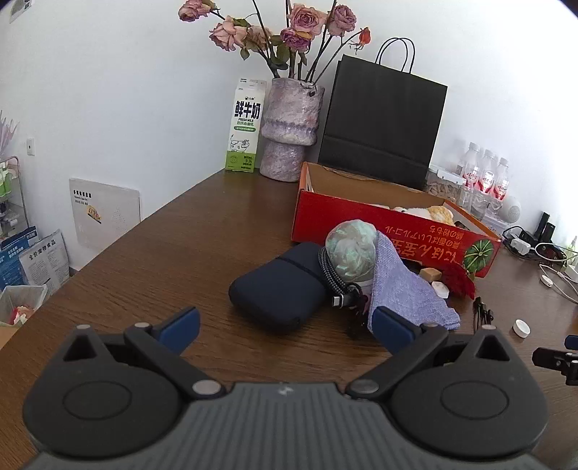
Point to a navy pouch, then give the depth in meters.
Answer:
(278, 289), 0.232 meters

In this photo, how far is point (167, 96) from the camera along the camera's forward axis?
0.667m

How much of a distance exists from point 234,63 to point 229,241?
0.553 meters

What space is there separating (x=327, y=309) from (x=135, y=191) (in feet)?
2.738

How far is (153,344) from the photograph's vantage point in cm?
7.7

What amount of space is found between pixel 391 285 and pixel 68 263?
1.485 metres

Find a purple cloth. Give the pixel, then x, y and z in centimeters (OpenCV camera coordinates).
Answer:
(408, 289), at (13.5, 5.2, 27.5)

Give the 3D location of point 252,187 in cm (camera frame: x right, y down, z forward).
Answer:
(-7.1, -11.3, 55.0)

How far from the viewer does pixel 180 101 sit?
671 millimetres

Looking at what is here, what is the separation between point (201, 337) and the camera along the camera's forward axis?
0.665ft

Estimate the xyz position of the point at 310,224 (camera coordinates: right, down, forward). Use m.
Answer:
(0.031, -0.023, 0.342)

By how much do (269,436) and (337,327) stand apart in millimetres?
207

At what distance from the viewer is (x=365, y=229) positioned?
0.797ft

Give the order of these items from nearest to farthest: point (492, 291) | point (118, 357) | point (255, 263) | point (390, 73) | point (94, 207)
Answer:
1. point (118, 357)
2. point (255, 263)
3. point (492, 291)
4. point (390, 73)
5. point (94, 207)

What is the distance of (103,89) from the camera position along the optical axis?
2.189ft

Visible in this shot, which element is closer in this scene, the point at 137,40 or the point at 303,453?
the point at 303,453

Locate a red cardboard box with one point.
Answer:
[393,231]

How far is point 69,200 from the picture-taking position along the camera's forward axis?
0.894 m

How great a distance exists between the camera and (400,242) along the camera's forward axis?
0.338m

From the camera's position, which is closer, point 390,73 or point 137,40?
point 390,73

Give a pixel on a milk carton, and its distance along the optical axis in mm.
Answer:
(245,126), 590 mm
